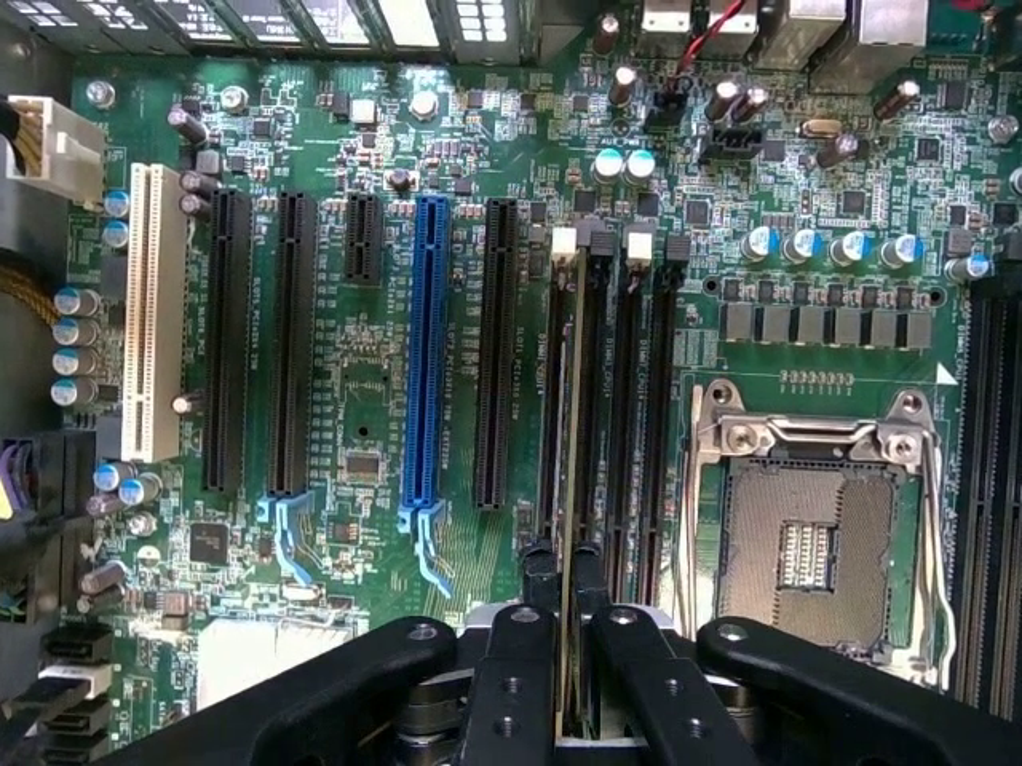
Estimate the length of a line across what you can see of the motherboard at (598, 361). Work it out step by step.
True size ≈ 27.4 cm
Edges: (54, 399), (967, 337)
Size in the image = √((967 - 54)² + (399 - 337)²) = 915 px
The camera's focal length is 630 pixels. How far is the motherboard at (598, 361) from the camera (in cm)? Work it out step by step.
Depth = focal length · true size / size in the image = 630 · 27.4 / 915 = 18.9 cm
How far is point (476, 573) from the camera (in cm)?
19.3
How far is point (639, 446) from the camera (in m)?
0.19
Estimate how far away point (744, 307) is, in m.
0.18
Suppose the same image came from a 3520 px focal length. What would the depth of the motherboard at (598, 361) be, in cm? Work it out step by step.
Depth = focal length · true size / size in the image = 3520 · 27.4 / 915 = 105.4 cm
